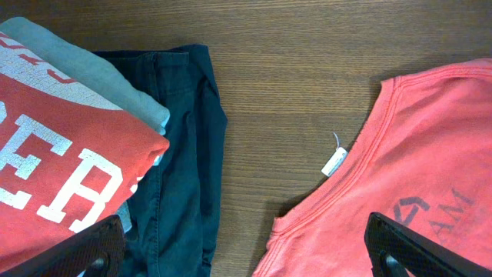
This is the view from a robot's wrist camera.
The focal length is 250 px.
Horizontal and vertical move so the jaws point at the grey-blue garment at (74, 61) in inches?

5.7 in to the left, 1.6 in up

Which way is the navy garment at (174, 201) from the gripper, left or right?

Left

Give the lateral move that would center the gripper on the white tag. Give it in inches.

3.7 in to the right

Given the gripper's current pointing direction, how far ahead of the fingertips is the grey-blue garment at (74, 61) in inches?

5.7 in

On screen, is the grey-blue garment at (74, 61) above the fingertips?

Yes

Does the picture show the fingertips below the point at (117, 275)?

No

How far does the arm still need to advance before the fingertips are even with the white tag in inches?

6.1 in

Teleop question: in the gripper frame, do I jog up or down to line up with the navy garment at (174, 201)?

Down

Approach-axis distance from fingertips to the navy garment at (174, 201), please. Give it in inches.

4.4 in

